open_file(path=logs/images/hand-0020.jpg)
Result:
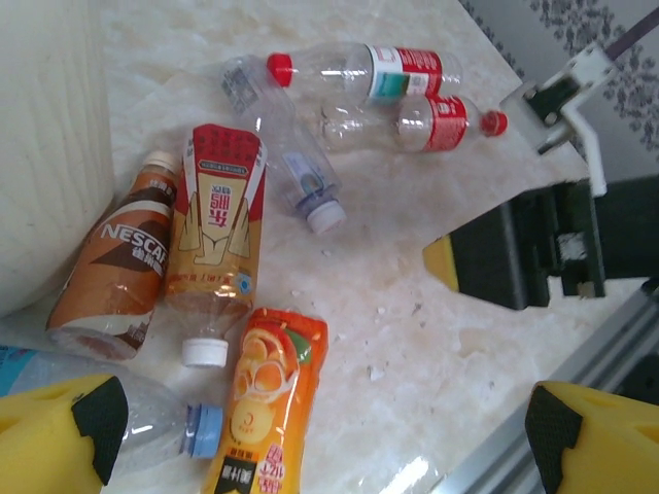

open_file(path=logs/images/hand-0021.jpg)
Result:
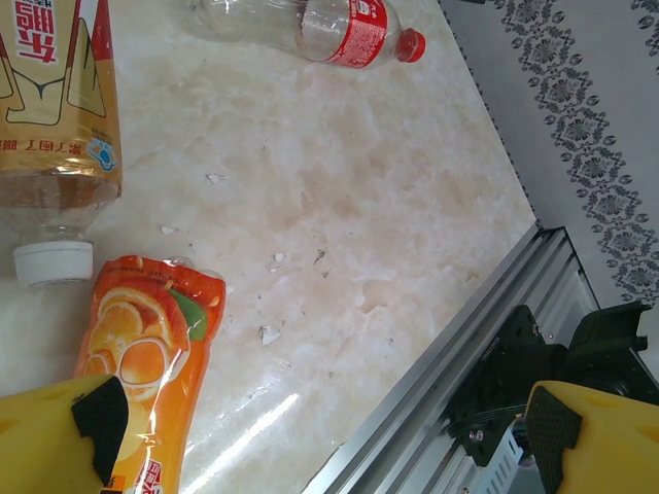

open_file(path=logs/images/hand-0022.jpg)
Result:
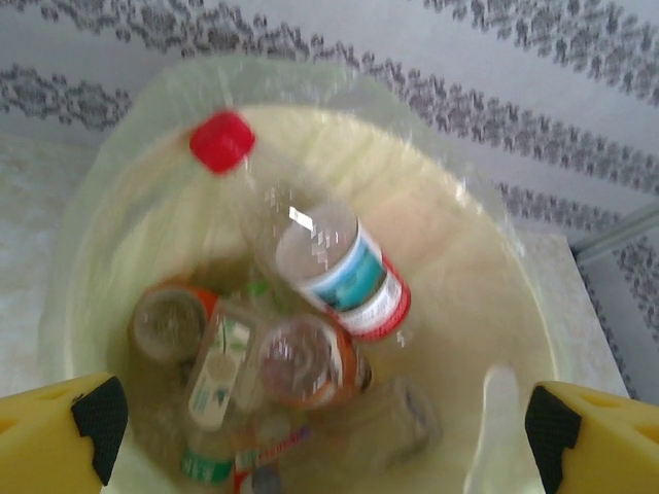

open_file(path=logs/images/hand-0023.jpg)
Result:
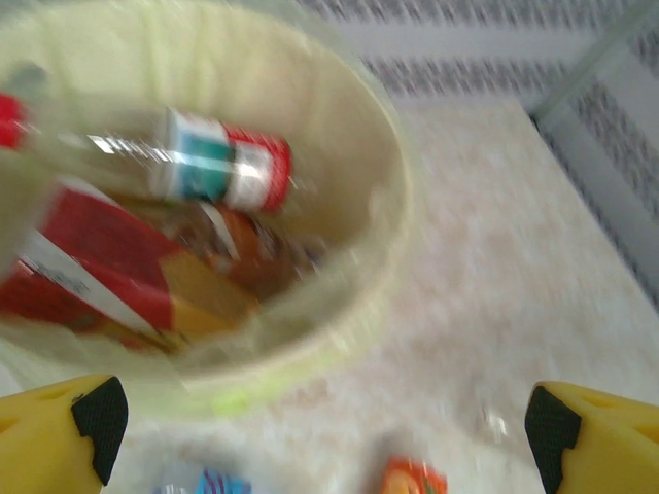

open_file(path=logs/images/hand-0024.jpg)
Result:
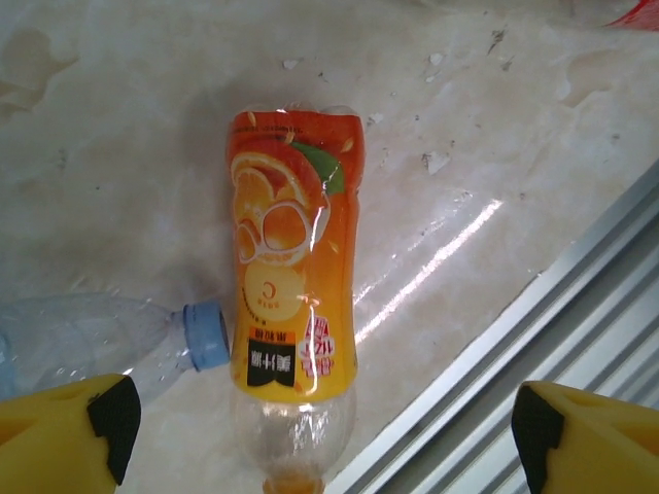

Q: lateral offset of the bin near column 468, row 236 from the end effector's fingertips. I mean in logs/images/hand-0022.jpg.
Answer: right: 101 millimeters
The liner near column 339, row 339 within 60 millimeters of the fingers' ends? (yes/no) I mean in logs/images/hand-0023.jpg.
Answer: no
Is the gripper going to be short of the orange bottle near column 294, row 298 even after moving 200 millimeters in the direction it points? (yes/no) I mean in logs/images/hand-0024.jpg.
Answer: no
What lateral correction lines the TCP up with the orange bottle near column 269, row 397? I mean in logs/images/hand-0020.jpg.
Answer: left: 35 millimeters
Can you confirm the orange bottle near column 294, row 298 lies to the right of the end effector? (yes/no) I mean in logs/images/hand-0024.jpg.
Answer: no
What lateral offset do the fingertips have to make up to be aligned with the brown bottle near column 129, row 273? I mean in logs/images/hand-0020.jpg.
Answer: left: 126 millimeters
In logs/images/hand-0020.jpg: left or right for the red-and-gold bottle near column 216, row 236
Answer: left
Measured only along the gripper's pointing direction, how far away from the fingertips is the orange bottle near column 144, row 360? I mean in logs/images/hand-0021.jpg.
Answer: 66 millimeters
